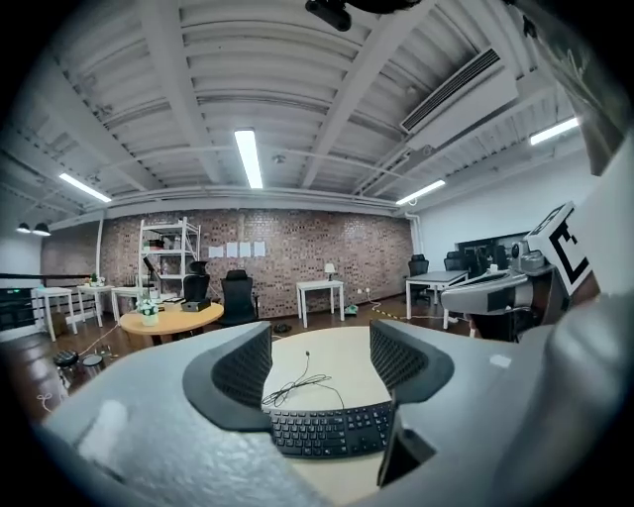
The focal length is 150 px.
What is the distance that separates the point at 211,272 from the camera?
251.8cm

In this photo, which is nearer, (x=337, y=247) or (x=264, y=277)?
(x=264, y=277)

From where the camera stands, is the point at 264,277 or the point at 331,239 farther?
the point at 331,239

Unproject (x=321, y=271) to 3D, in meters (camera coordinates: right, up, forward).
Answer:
(0.035, -0.536, 3.237)

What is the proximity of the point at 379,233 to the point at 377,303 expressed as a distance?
185.7 centimetres

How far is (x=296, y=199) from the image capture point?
3.11 m

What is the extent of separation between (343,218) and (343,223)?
0.417 ft

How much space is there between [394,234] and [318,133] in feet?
11.15

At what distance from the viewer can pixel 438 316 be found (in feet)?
7.02

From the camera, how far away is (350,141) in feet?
6.53

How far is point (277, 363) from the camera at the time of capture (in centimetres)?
49.7

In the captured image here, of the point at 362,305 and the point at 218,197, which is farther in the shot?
the point at 362,305

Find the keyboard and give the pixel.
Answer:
(332, 431)

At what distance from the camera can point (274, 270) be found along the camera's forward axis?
292.3 centimetres

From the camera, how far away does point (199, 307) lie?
3.567 feet

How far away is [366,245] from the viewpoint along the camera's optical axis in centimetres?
369.6

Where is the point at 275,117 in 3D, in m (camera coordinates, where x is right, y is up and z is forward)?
(-0.552, 1.635, 1.477)

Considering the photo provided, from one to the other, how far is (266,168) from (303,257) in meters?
1.92
